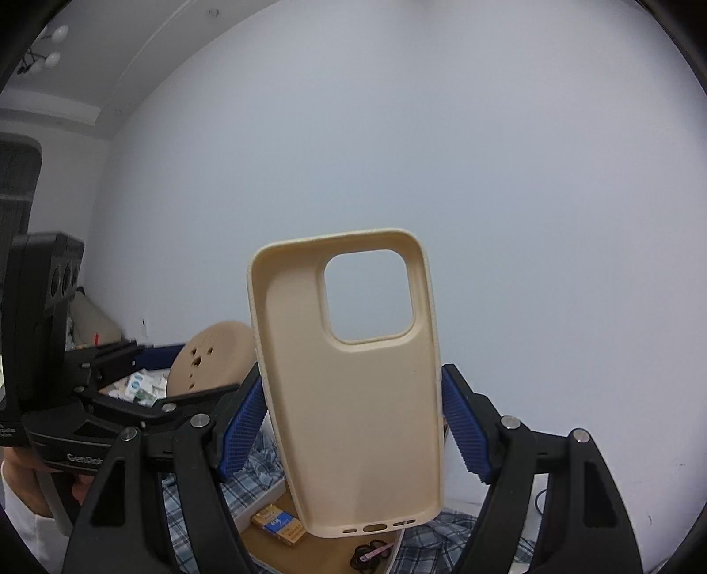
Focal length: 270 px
**Q: distance between the surface at 406,460 and the surface at 386,258 (inches)? Use a full sentence.**
Measured in 3D, the distance from the surface at 406,460 to the surface at 386,258 is 16.4 inches.

**Q: distance between the surface at 260,379 and the surface at 228,173 (inches)? Use a full sentence.**
Measured in 3D, the distance from the surface at 260,379 to the surface at 228,173 is 30.1 inches.

**Q: distance between the surface at 236,361 and the surface at 482,452 (inches)? Use a full sentence.**
Measured in 3D, the distance from the surface at 236,361 to the surface at 482,452 is 5.4 inches.

